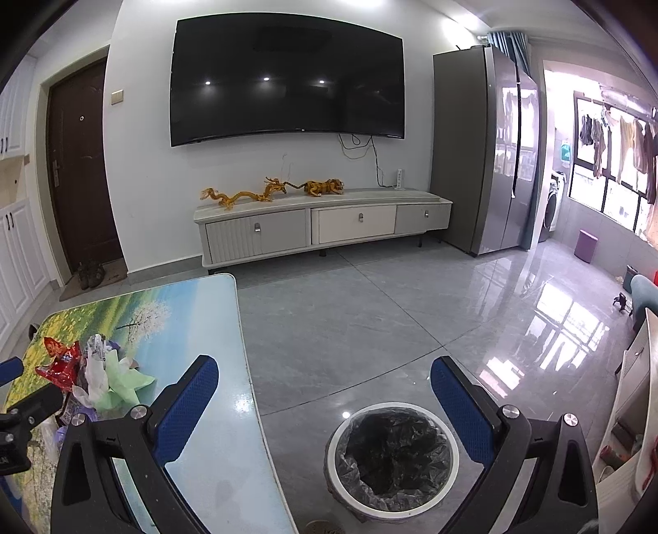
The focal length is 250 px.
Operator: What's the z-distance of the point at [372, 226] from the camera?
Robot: About 1605 millimetres.
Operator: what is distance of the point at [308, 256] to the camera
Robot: About 1691 millimetres.
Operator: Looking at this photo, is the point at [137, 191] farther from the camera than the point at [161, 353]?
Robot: Yes.
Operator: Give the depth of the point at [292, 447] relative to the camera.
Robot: About 619 millimetres.
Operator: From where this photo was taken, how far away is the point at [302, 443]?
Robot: About 633 millimetres.
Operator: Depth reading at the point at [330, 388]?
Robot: About 811 millimetres.
